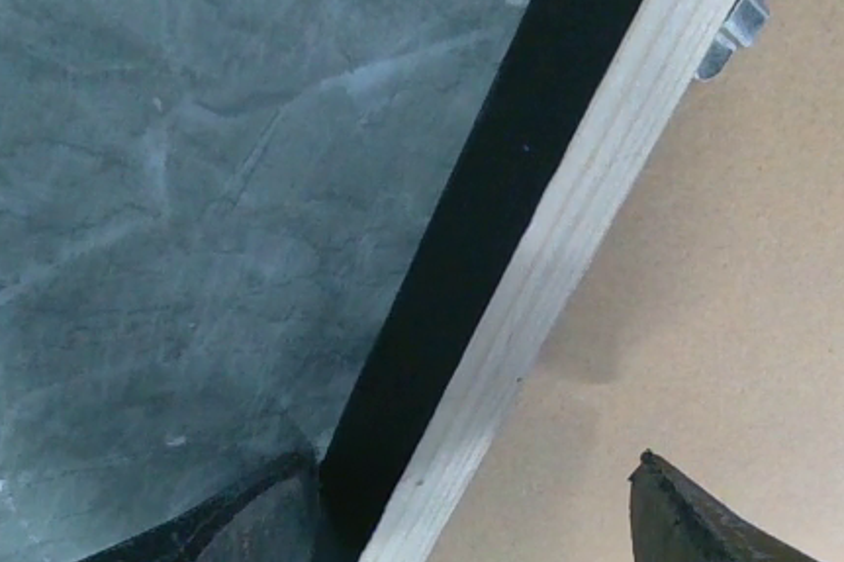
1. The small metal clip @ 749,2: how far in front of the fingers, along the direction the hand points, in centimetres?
The small metal clip @ 749,2: 4.3 cm.
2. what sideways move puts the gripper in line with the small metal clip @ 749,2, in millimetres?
It comes to 43 mm to the right.
